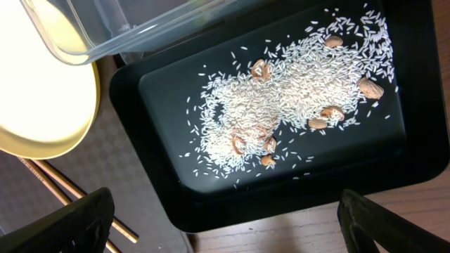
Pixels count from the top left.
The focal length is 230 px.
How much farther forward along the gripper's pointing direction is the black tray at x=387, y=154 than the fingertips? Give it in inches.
5.2 inches.

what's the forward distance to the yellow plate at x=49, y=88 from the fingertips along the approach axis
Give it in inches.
7.2 inches.

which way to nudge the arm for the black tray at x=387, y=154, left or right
Right.

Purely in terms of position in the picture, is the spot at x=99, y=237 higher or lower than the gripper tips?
Lower.

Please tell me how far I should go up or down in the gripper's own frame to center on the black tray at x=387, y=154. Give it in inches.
Down 2.2 inches.

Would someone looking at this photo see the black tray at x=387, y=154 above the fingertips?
Yes.

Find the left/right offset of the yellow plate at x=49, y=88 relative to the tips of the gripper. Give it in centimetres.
Left 20.2 centimetres.

